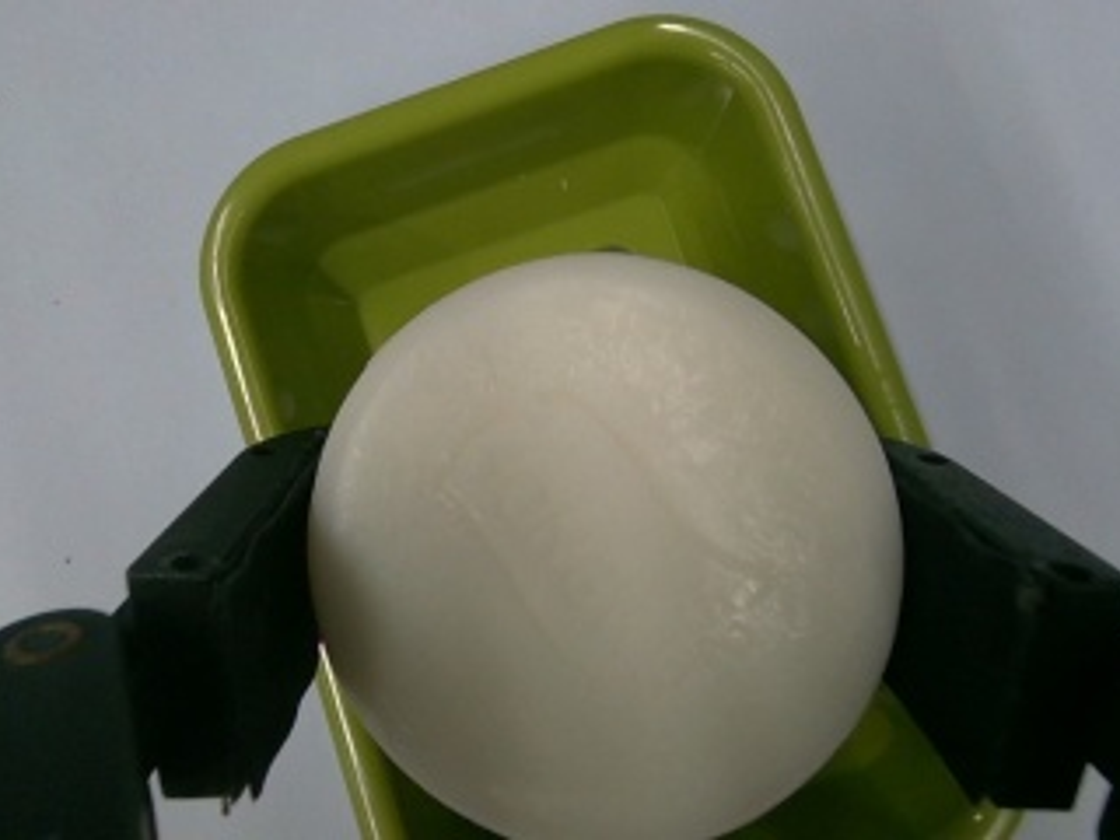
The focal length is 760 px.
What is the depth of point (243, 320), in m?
0.112
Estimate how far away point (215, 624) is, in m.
0.065
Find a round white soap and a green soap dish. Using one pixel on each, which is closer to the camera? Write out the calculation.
Round white soap: pixel (607, 533), depth ≈ 7.2 cm
Green soap dish: pixel (621, 145), depth ≈ 12.4 cm
Comparison: 7.2 < 12.4
Answer: round white soap
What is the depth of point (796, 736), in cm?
7.1
